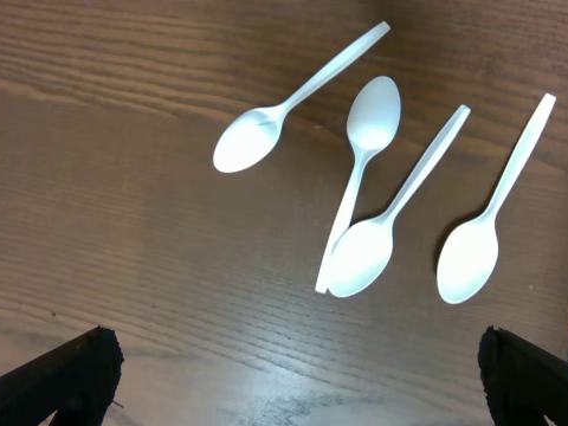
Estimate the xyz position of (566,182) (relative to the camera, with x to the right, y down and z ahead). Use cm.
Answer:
(20.4, -2.2, 27.0)

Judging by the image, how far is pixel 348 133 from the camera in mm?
287

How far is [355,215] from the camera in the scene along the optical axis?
0.944 ft

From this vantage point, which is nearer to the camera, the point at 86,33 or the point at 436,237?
the point at 436,237

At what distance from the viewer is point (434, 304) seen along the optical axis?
0.913 ft

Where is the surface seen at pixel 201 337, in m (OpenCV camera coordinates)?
(-0.064, 0.097, 0.299)

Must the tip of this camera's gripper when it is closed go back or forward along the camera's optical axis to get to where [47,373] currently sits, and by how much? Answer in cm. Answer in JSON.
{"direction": "back", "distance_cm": 2.2}

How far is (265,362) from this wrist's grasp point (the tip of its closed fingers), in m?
0.213

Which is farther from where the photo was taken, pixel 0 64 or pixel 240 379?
pixel 0 64

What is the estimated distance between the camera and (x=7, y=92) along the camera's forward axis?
0.329 meters

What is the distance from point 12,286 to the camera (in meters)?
0.321

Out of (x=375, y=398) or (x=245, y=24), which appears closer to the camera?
(x=375, y=398)

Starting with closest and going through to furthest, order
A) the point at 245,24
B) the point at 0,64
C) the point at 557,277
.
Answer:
the point at 557,277, the point at 245,24, the point at 0,64

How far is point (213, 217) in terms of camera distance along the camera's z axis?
0.302 metres

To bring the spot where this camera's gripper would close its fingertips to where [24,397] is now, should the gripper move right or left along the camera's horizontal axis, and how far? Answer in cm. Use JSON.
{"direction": "left", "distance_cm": 4.7}

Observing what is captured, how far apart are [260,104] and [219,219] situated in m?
0.095

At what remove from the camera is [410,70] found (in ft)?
0.941

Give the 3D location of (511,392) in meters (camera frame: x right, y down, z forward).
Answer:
(0.048, 0.038, 0.078)

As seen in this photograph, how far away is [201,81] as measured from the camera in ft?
1.008

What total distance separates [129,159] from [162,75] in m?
0.073

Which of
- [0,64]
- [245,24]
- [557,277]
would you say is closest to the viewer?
[557,277]

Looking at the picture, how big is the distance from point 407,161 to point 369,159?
1.11 inches

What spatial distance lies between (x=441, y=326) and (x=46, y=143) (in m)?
0.345

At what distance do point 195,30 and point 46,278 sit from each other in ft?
0.773

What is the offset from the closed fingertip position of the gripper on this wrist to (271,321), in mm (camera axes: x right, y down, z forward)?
(-11, 49, 198)

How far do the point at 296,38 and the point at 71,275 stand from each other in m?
0.261

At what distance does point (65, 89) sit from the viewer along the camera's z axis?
32.2cm
